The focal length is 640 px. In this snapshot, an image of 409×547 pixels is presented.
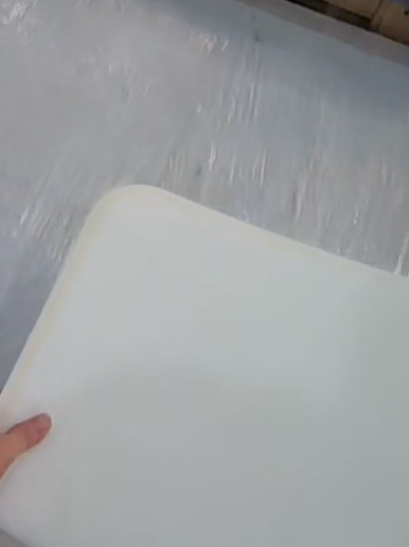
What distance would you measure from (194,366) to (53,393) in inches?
5.83

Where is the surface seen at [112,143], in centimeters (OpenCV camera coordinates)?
(-15.5, -22.0, 104.1)

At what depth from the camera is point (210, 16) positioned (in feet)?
3.85

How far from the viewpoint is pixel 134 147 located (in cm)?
104.2

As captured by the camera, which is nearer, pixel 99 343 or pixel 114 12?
pixel 99 343

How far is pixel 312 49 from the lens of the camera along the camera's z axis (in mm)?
1176

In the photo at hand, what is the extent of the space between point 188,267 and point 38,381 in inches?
7.83

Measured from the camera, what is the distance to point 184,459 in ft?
2.21

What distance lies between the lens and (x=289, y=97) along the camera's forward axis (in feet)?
3.71

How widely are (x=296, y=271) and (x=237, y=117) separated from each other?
0.47 m

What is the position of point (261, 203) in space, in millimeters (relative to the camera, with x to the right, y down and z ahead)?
(85, -114, 1028)

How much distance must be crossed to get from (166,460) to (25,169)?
0.54m

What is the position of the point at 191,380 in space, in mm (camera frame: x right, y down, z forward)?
(-17, 107, 686)

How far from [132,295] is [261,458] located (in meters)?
0.20

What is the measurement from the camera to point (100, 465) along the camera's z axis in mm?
654

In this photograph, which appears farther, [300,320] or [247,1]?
[247,1]

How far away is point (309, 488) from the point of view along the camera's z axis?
0.67 meters

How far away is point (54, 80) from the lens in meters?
1.09

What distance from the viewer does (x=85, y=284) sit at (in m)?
0.68

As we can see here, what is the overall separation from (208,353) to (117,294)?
113mm
